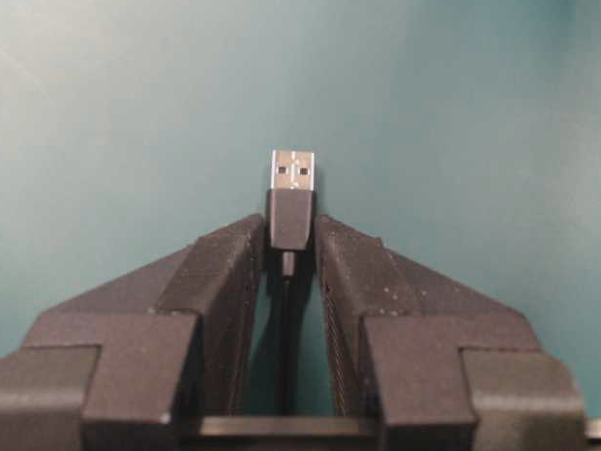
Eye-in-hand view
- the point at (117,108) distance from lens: 16.6 centimetres
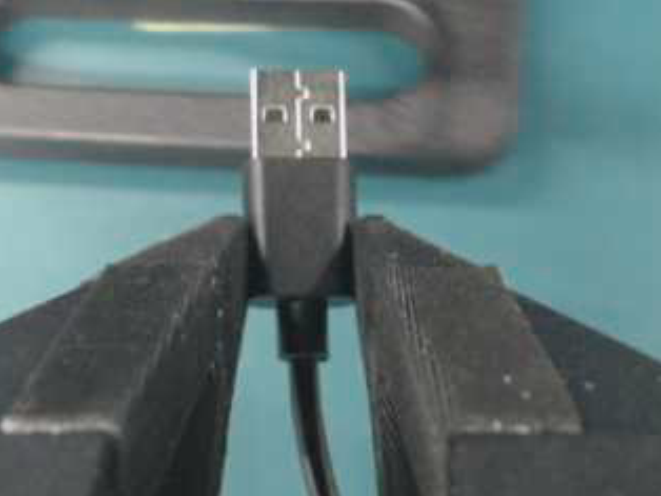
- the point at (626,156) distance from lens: 22.2 centimetres
